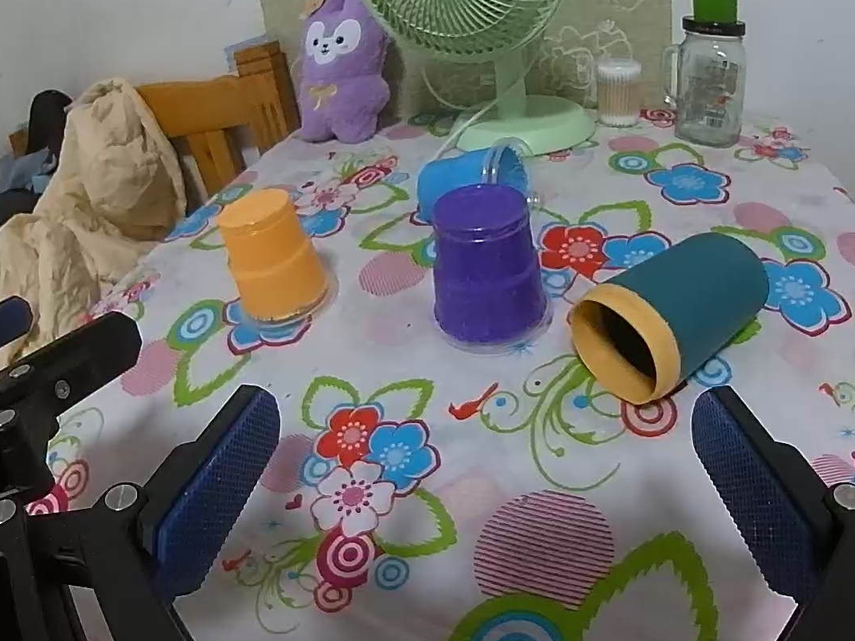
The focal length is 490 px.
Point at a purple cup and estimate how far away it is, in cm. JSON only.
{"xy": [488, 284], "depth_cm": 26.4}
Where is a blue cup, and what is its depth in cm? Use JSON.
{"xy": [501, 165], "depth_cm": 38.2}
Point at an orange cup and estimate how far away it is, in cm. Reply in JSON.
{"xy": [279, 273], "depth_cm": 30.2}
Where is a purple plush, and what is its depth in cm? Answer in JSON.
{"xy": [340, 85], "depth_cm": 59.1}
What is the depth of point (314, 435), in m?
0.240
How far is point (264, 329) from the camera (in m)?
0.318
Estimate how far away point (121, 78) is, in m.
0.687
